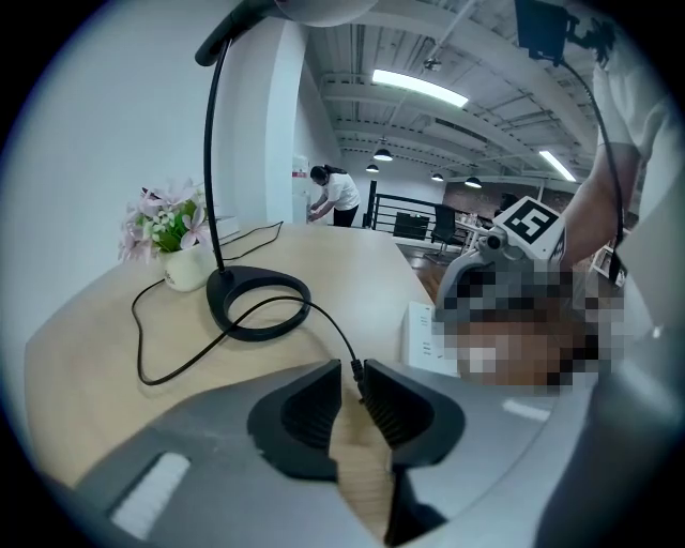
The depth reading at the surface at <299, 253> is 43 centimetres.
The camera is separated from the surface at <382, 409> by 8 centimetres.
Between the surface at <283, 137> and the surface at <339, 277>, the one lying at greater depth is the surface at <283, 137>.
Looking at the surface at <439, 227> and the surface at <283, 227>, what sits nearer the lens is the surface at <283, 227>.
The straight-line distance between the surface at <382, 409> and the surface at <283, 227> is 72 centimetres.
